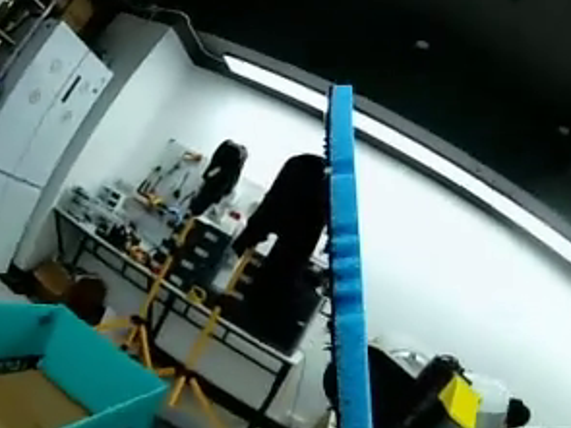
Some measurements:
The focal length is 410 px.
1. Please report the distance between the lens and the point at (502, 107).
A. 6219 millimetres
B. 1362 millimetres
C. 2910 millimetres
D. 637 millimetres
C.
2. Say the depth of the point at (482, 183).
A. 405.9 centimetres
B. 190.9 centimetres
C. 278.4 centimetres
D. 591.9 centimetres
C.
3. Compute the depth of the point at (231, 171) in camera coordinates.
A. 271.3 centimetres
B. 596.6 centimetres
A.
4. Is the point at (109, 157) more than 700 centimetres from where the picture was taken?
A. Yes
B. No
B.
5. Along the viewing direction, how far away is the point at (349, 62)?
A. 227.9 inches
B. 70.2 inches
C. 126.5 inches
C.
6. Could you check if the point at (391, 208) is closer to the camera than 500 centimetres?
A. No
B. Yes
B.
